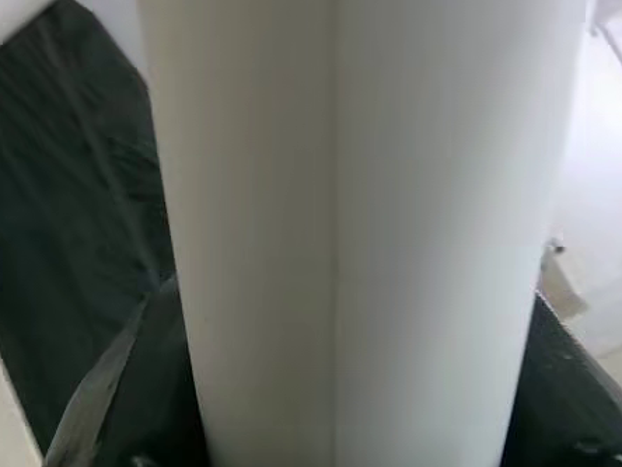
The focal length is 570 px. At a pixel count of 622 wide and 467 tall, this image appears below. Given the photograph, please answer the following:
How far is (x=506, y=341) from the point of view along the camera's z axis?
0.058 meters

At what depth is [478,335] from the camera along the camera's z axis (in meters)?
0.056

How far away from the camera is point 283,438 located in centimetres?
5.7

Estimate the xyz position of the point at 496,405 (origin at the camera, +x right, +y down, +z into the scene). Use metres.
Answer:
(0.018, 0.017, 0.059)

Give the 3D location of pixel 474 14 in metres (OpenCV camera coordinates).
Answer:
(0.014, -0.019, 0.050)

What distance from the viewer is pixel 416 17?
0.160 feet

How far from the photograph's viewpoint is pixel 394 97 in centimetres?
5.1

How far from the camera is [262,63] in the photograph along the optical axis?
0.051 metres

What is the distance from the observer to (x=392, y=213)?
5.5cm

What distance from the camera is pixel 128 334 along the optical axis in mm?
68

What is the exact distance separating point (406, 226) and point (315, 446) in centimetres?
2.3

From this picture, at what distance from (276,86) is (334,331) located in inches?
0.91

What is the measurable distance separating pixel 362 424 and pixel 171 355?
0.072 ft

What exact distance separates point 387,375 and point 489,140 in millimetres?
24

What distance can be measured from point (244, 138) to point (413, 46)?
0.056 ft

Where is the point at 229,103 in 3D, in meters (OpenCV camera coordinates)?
(-0.008, -0.012, 0.053)

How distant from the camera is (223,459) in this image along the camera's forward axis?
0.062 meters
